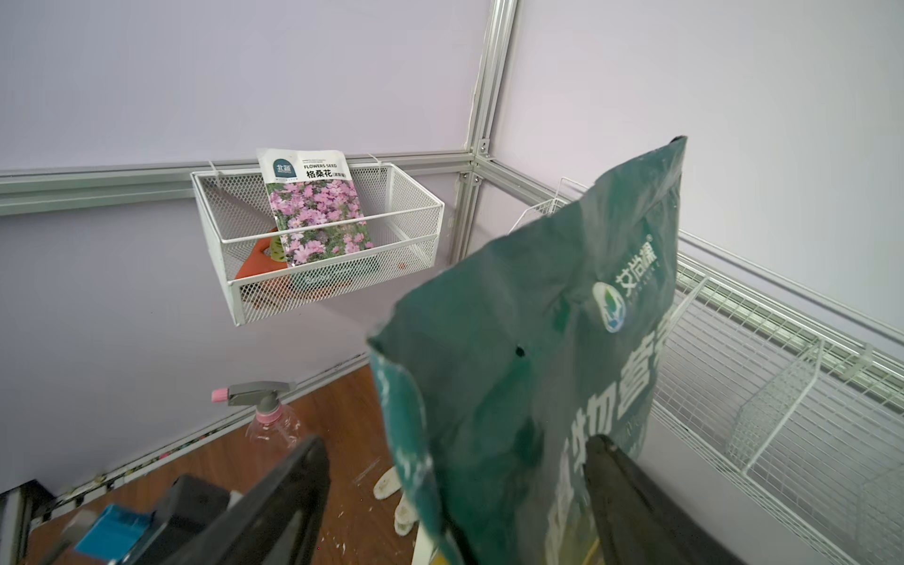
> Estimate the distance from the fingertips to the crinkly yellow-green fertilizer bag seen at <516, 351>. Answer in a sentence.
The gap from the gripper tips to the crinkly yellow-green fertilizer bag seen at <516, 351> is around 3.7 centimeters.
